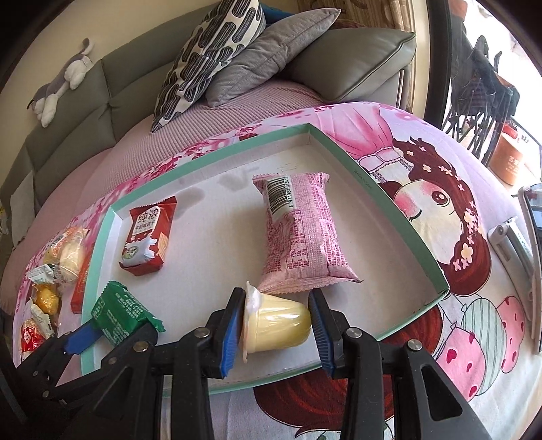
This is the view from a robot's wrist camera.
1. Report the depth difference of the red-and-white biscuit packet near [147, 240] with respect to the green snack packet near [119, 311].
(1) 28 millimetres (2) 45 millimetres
2
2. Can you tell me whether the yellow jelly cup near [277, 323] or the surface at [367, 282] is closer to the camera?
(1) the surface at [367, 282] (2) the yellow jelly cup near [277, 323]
2
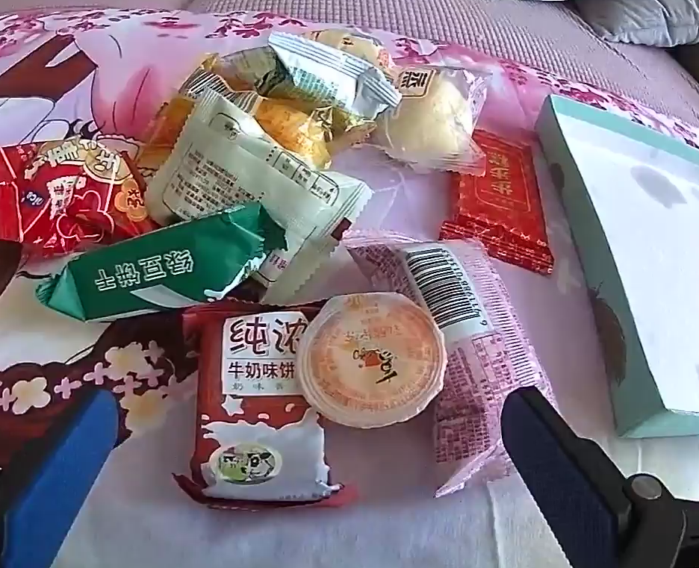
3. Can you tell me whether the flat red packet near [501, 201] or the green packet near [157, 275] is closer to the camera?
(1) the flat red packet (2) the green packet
2
